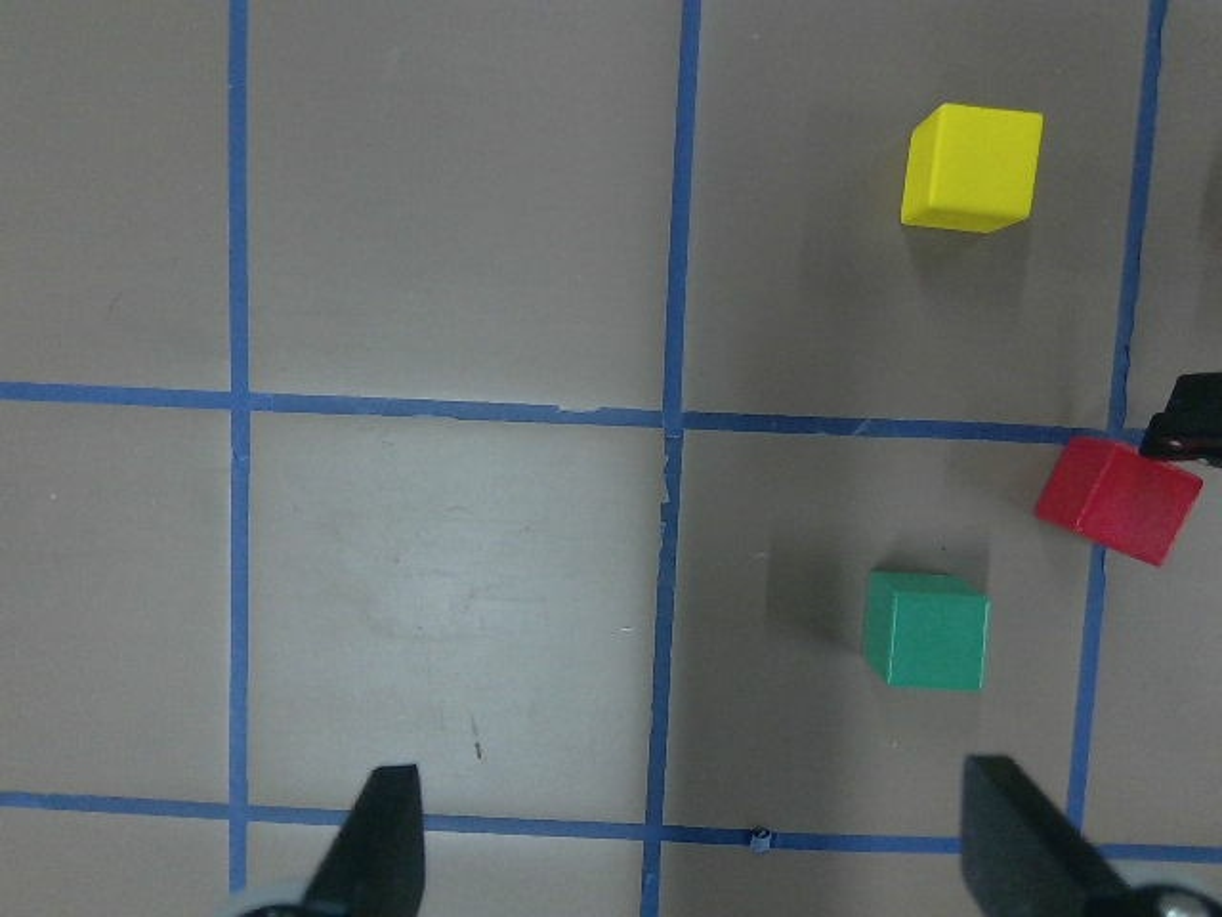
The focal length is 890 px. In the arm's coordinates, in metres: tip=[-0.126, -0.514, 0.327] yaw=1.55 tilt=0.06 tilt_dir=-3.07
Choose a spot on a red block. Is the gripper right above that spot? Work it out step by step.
Red block: at (1110, 495)
Where the gripper would land: (647, 532)
Error right in the image ≈ 0.230 m
Error up in the image ≈ 0.020 m
Image right, in the arm's axes = (cos(yaw), sin(yaw)) = (cos(1.55), sin(1.55)) = (0.021, 1.000)
Image up, in the arm's axes = (-sin(yaw), cos(yaw)) = (-1.000, 0.021)
Move = error right · image right + error up · image up = 0.230 · (0.021, 1.000) + 0.020 · (-1.000, 0.021) = (-0.015, 0.230) m
New position = tip + move = (-0.126, -0.514) + (-0.015, 0.230) = (-0.141, -0.284) m
Distance to move = √((-0.015)² + 0.230²) = 0.230 m
Lined up (within 0.02 m)? 0.230 ≥ 0.02, so no
